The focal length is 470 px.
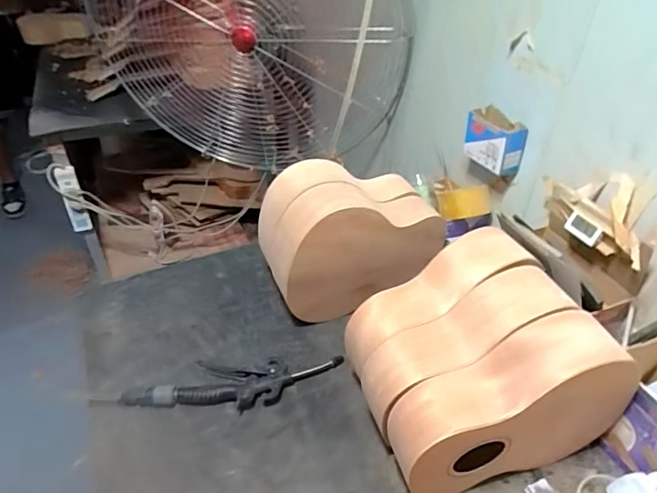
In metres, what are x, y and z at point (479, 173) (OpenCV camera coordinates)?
(0.311, -0.151, 0.957)

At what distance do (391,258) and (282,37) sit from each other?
2.012 feet

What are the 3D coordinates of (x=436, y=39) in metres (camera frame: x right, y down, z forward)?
(0.232, -0.445, 1.001)

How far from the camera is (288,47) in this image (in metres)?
1.062

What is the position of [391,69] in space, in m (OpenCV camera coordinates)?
(0.153, -0.427, 1.132)

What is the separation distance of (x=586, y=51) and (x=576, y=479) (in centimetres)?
61.7

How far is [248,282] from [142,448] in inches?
13.69

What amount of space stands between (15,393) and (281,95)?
143.5 centimetres

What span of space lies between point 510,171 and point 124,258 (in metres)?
1.610

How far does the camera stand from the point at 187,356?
2.478 ft

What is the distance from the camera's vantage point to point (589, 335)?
515mm

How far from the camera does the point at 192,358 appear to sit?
2.465 ft

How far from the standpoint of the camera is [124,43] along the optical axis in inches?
50.96

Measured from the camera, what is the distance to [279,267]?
28.31 inches

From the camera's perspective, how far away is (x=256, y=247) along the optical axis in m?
0.962

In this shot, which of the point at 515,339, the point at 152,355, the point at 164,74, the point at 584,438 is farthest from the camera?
the point at 164,74

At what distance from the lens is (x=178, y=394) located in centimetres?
69.0

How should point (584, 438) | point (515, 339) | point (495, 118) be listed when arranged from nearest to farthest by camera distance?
point (515, 339)
point (584, 438)
point (495, 118)

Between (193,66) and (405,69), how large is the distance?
0.608 m

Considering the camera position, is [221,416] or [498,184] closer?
[221,416]

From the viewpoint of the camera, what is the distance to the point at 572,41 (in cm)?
76.1

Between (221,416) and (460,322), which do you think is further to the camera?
(221,416)

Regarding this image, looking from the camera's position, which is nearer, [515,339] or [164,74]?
[515,339]
